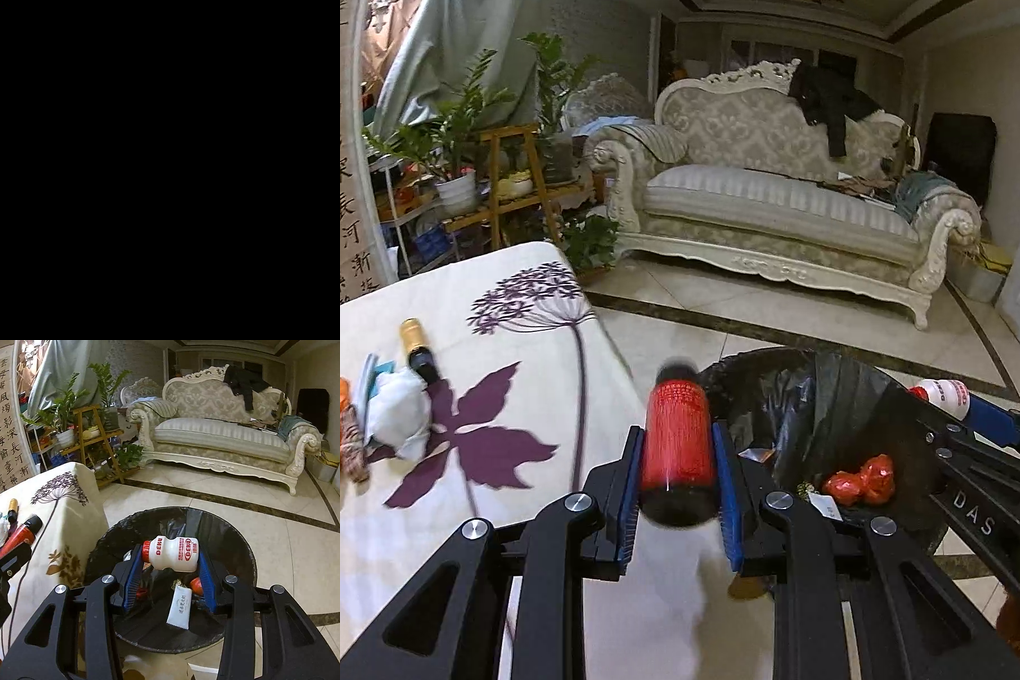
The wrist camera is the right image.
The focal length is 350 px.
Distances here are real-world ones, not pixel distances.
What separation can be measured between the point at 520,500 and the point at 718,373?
0.23 m

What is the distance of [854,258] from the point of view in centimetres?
134.6

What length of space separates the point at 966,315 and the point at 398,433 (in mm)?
2422

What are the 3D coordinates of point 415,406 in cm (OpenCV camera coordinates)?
(-15.3, 3.7, 15.3)

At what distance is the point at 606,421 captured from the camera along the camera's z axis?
7.32 inches

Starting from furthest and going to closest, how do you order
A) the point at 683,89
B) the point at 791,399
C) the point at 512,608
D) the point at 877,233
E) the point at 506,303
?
the point at 683,89 → the point at 877,233 → the point at 791,399 → the point at 506,303 → the point at 512,608

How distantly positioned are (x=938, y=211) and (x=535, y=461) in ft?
5.47

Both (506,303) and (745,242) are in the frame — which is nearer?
(506,303)

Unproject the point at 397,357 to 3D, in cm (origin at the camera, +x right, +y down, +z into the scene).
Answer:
(-23.8, 1.2, 21.9)

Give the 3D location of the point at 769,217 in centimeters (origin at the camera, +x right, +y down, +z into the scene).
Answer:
(37.2, -50.9, 133.5)

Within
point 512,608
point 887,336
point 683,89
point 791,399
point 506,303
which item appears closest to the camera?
point 512,608

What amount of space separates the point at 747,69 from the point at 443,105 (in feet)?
5.77

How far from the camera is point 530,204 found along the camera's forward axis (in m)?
1.09

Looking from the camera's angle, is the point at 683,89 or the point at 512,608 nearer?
the point at 512,608

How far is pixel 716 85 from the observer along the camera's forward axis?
1698 millimetres

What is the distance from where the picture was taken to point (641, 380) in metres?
1.08

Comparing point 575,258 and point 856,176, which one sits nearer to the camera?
point 575,258

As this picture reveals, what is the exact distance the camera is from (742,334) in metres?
1.30

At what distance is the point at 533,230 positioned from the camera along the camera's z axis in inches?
48.93

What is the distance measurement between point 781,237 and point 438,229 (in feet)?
4.78

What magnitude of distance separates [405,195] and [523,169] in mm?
516

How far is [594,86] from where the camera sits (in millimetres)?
2603

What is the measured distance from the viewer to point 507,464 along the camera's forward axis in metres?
0.16
